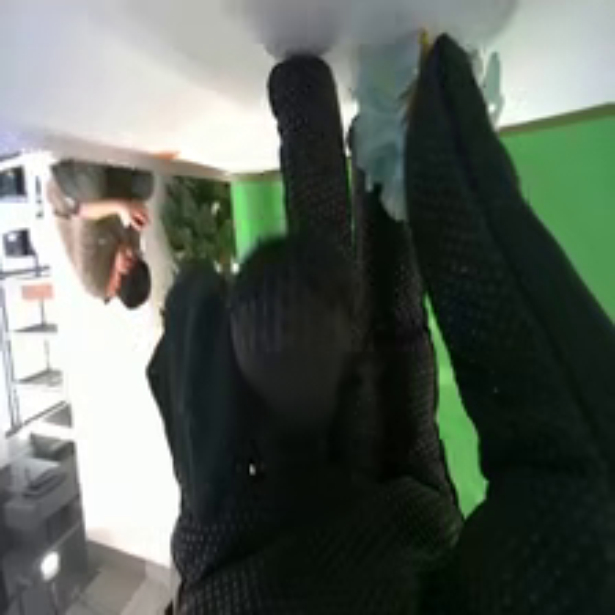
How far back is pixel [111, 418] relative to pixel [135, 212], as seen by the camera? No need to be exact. approx. 0.9 m
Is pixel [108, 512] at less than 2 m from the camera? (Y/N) N
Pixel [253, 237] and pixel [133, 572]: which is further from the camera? pixel [133, 572]
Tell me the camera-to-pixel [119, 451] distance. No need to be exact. approx. 2.8 m
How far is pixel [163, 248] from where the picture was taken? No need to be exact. approx. 2.7 m
